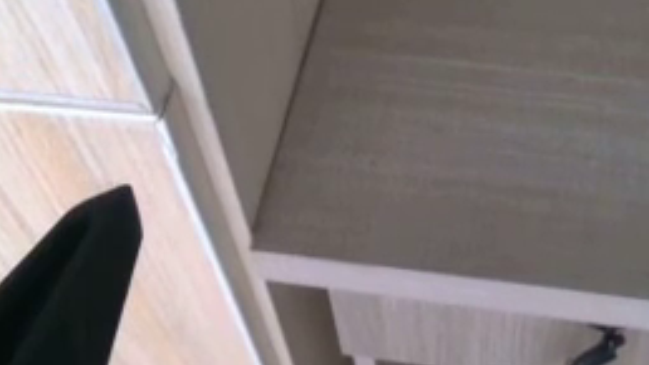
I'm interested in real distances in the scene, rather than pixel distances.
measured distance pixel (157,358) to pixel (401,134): 20 cm
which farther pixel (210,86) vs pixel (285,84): Pixel (285,84)
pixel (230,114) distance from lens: 34 cm
